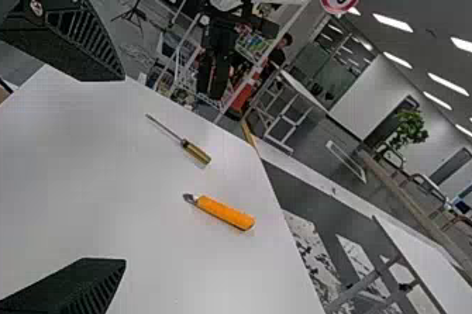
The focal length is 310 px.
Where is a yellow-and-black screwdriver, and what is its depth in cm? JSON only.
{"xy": [190, 148], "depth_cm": 69.9}
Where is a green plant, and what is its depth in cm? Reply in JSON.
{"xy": [410, 134], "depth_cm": 706.1}
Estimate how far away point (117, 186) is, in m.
0.475
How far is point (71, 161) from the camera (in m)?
0.455
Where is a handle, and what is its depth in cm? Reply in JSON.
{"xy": [241, 220], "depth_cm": 58.1}
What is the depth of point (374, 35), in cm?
671.4
